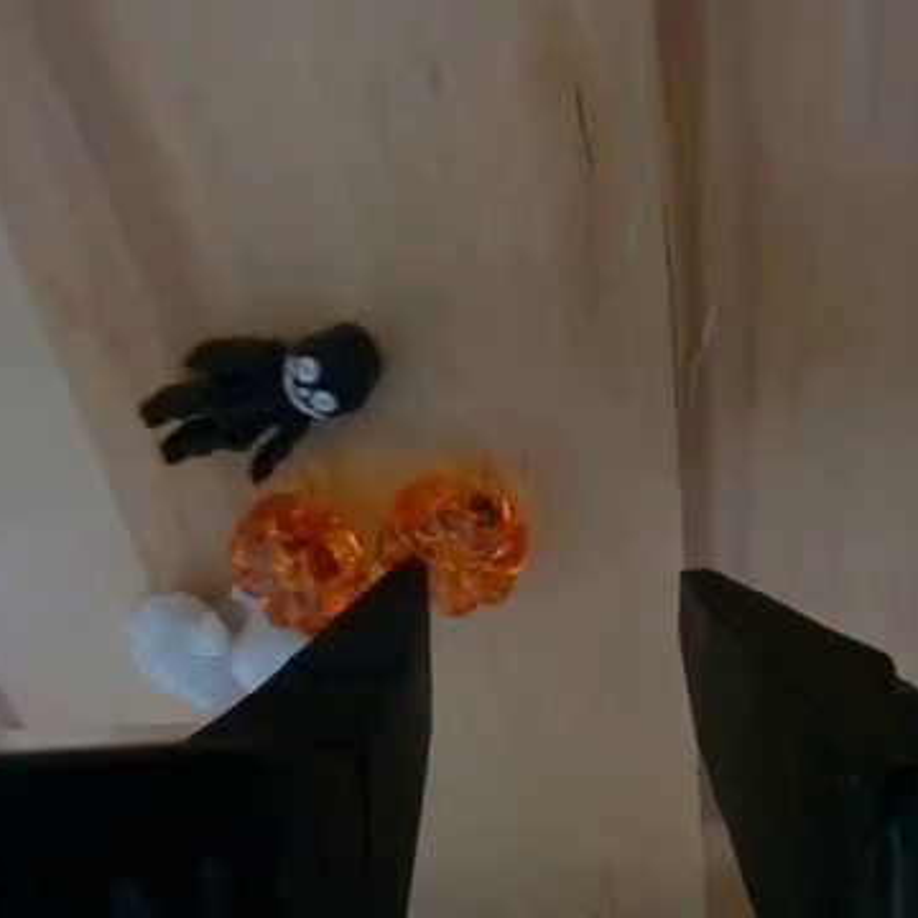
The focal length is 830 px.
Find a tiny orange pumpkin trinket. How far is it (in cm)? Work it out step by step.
Location: (457, 521)
Opposite edges: (406, 489), (515, 579)
Apparent size = √((515 − 406)² + (579 − 489)²) = 141 px
Actual size ≈ 2.1 cm
Depth = focal length × actual size ÷ apparent size = 830 × 2.1 ÷ 141 = 12.4 cm
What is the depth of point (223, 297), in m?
0.113
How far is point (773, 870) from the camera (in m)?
0.079
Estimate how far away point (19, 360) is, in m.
0.120
